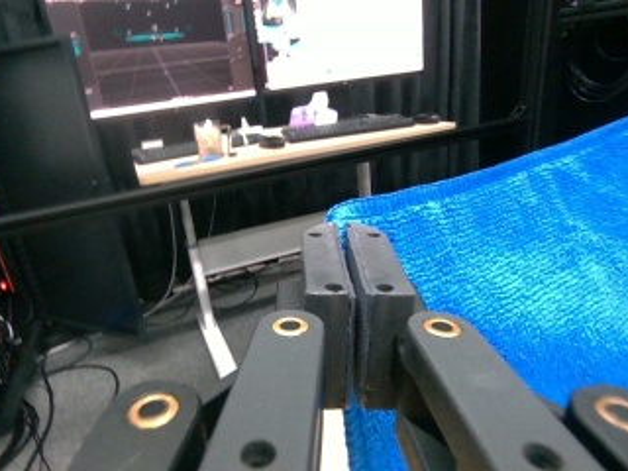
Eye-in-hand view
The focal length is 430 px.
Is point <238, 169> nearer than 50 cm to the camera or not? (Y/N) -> N
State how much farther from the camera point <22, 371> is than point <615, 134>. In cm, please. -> around 119 cm
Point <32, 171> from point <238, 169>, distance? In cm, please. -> around 85 cm
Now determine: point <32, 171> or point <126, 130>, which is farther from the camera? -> point <126, 130>
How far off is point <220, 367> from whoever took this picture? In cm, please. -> around 145 cm
